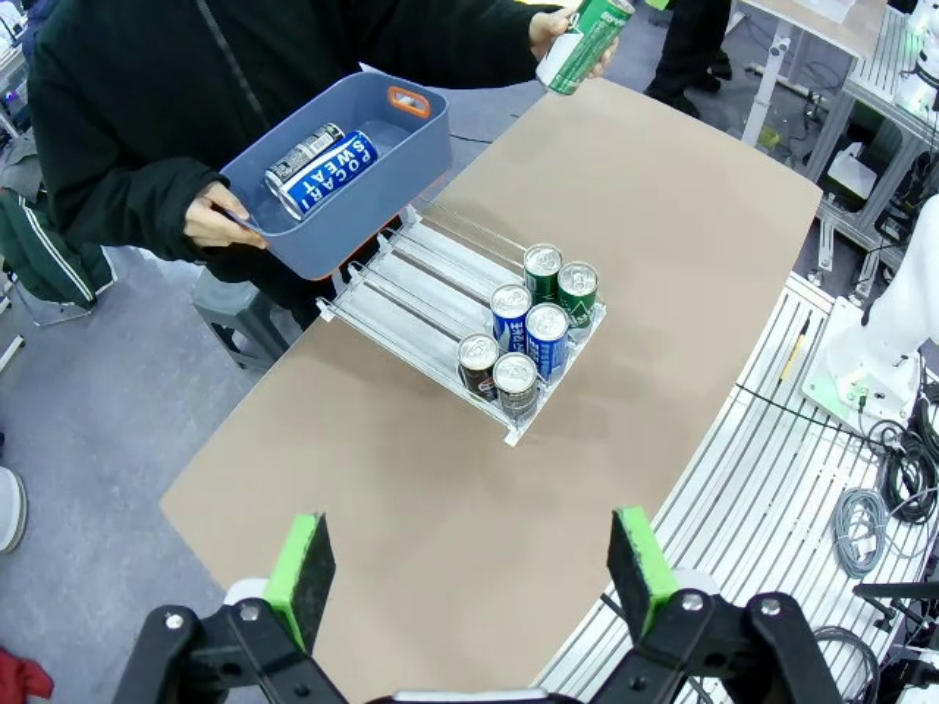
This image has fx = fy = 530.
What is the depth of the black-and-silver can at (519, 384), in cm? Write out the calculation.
Real size ~ 4.7 cm
Opposite edges: (498, 390), (536, 380)
Apparent size = sqrt((536 - 498)**2 + (390 - 380)**2) = 39 px
Distance = focal length * real size / apparent size = 530 * 4.7 / 39 = 63.9 cm
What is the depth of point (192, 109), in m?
0.60
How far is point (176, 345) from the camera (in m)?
1.93
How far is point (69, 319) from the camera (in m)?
2.08
